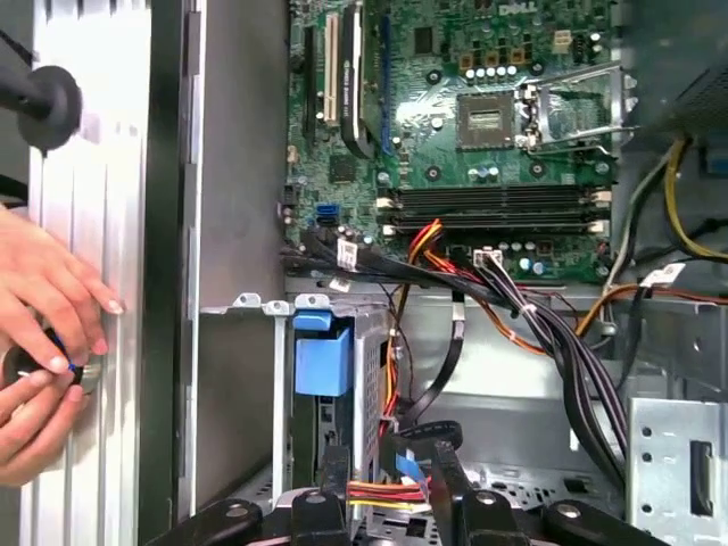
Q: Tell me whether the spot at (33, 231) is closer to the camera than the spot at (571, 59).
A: no
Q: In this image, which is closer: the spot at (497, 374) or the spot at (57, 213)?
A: spot at (497, 374)
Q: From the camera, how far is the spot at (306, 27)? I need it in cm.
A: 36.2
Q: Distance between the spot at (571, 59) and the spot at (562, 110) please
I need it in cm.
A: 3.8
